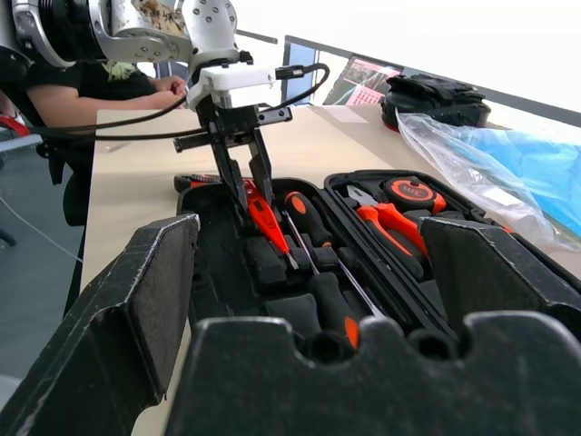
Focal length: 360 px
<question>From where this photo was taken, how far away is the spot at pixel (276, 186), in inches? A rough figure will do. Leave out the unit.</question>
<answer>15</answer>
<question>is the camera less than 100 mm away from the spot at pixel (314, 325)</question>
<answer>No.</answer>
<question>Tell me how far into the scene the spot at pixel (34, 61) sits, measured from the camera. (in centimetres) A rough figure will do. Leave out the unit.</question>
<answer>30</answer>
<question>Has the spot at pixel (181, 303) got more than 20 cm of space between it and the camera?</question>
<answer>No.</answer>
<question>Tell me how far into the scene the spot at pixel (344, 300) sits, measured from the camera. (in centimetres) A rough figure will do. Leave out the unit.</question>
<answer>25</answer>
